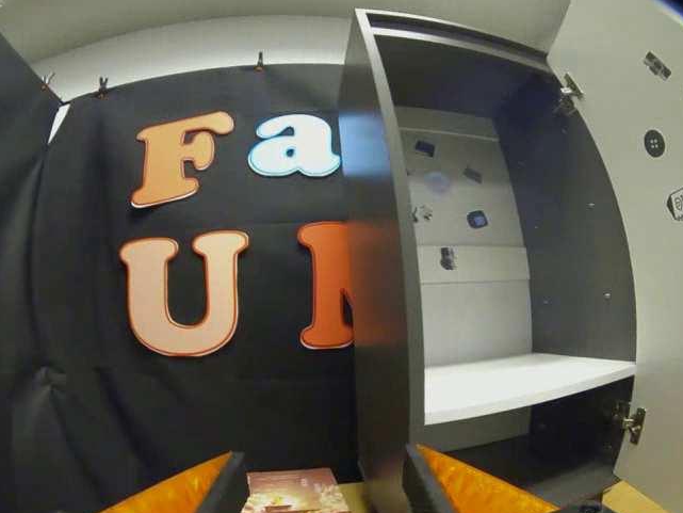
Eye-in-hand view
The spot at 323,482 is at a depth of 18 inches.
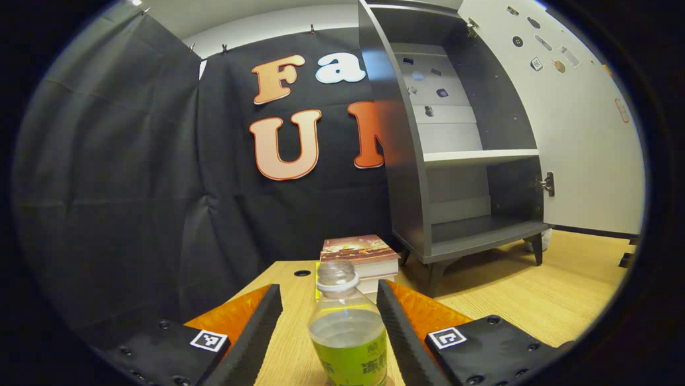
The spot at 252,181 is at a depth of 33 inches.
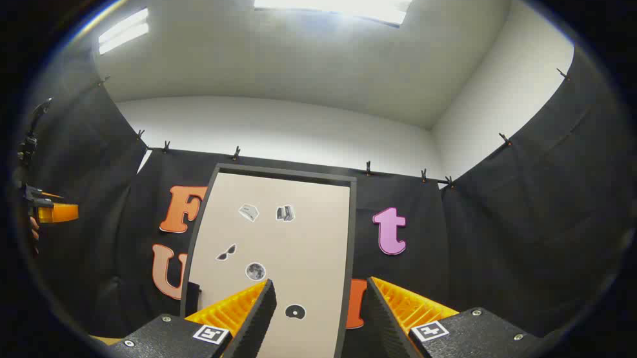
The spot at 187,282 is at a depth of 15 inches.
